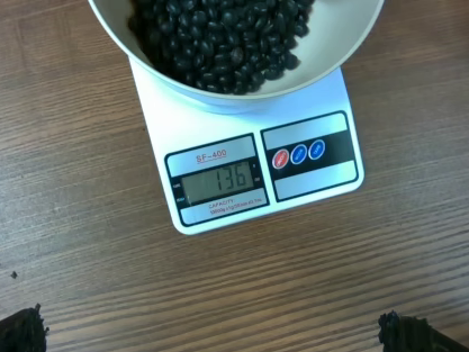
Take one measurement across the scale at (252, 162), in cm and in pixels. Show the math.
Physical size ≈ 15.1 cm
Edges: (153, 150), (348, 99)
Size in the image = sqrt((348 - 153)^2 + (150 - 99)^2) = 202 px
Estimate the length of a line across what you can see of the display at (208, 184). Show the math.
Physical size ≈ 5.0 cm
Edges: (185, 191), (250, 174)
Size in the image = sqrt((250 - 185)^2 + (191 - 174)^2) = 67 px
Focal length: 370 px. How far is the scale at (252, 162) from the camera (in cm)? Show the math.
Depth = focal length * physical size / size in the image = 370 * 15.1 / 202 = 27.7 cm
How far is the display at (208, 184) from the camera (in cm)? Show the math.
Depth = focal length * physical size / size in the image = 370 * 5.0 / 67 = 27.6 cm
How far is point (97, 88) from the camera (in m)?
0.28
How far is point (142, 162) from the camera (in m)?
0.28
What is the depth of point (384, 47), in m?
0.30
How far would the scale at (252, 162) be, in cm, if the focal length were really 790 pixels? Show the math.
Depth = focal length * physical size / size in the image = 790 * 15.1 / 202 = 59.1 cm
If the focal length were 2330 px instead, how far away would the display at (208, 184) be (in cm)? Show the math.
Depth = focal length * physical size / size in the image = 2330 * 5.0 / 67 = 173.9 cm
